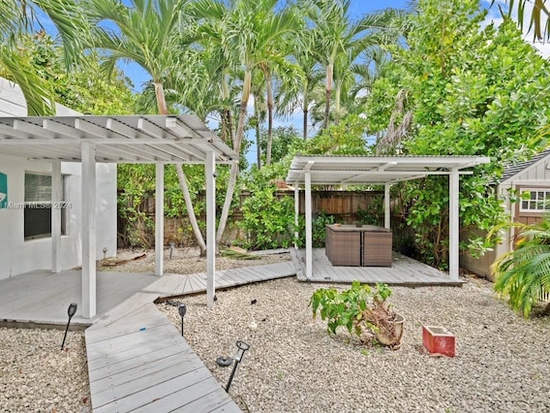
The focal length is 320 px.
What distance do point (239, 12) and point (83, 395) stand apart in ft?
21.8

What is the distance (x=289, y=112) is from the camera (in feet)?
49.7

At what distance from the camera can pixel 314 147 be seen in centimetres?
1010

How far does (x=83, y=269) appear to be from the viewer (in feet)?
12.0

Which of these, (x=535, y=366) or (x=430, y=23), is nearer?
(x=535, y=366)

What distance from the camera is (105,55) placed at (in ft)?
20.4

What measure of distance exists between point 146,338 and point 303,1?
8.98 metres

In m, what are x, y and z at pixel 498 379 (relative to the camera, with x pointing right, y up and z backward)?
(1.95, -1.52, -2.88)

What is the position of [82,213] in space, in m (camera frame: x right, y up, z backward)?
(-2.27, -0.09, -3.65)

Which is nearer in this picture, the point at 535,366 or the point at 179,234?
the point at 535,366

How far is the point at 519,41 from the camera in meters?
6.71

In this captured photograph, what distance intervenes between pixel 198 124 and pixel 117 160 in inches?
132

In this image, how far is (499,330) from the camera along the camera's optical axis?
13.1 feet

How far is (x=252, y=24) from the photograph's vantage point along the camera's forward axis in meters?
6.24

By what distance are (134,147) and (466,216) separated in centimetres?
602

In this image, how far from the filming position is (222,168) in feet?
36.5

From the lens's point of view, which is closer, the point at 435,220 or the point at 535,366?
the point at 535,366

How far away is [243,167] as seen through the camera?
1556cm

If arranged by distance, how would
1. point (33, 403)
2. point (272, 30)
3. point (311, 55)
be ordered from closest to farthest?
point (33, 403) → point (272, 30) → point (311, 55)

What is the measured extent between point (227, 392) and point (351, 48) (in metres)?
12.2

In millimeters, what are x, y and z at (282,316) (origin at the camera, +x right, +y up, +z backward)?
(93, -1477, -4282)

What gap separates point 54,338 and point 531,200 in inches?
325

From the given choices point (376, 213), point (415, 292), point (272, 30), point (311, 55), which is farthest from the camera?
point (311, 55)
